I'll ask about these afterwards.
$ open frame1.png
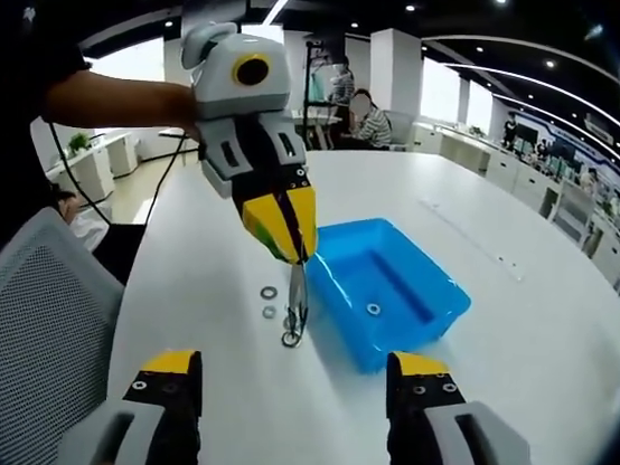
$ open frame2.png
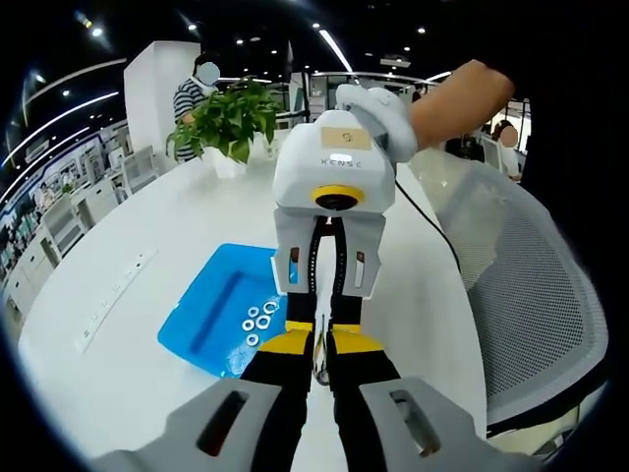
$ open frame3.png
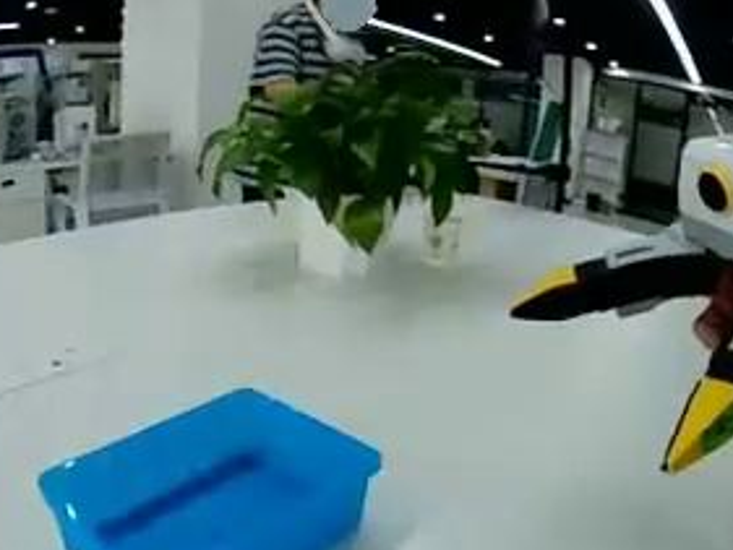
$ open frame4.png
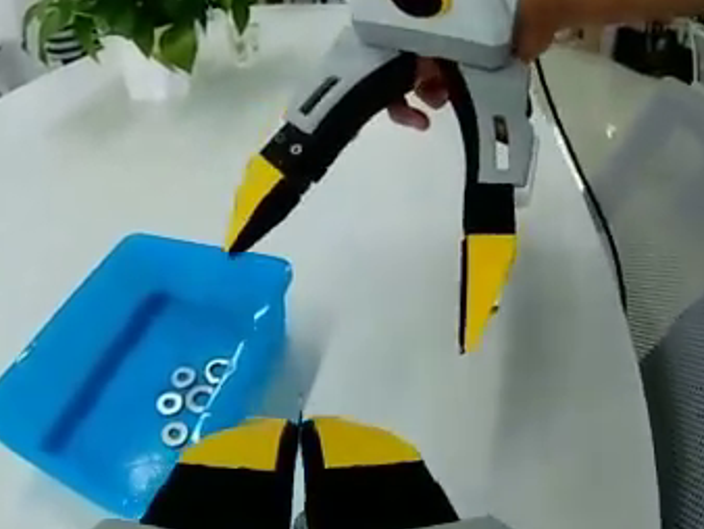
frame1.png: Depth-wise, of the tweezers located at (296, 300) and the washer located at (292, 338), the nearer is the tweezers.
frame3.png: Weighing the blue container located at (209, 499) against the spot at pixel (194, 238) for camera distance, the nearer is the blue container located at (209, 499).
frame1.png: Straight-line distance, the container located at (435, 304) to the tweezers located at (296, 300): 16.1 centimetres.
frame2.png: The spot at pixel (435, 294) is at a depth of 25.1 centimetres.
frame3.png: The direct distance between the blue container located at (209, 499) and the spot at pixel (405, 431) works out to 17.6 centimetres.
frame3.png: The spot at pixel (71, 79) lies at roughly 482.0 centimetres from the camera.
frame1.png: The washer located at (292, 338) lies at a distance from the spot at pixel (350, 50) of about 476.8 centimetres.
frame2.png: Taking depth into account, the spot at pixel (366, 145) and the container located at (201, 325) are 26.1 centimetres apart.
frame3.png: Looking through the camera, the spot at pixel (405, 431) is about 43.8 centimetres away.
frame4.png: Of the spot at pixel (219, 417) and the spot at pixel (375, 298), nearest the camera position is the spot at pixel (219, 417).
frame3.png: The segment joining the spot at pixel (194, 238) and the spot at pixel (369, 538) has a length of 81.7 centimetres.
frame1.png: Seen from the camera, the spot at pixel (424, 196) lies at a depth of 53.6 centimetres.
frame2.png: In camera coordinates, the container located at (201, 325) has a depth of 21.4 centimetres.
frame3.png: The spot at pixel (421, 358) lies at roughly 57.7 centimetres from the camera.
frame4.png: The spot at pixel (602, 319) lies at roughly 29.1 centimetres from the camera.
